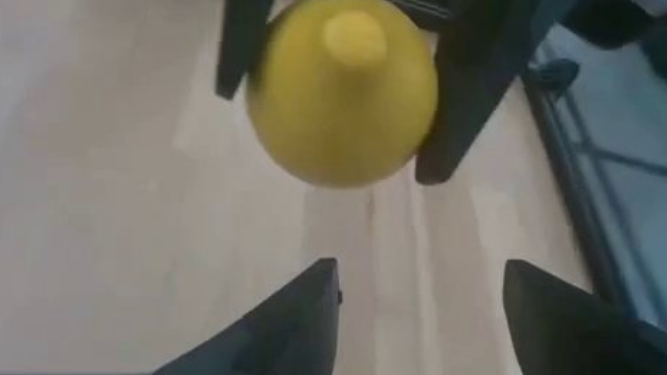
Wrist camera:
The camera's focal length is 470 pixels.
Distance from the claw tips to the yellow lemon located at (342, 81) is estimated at 53 millimeters.
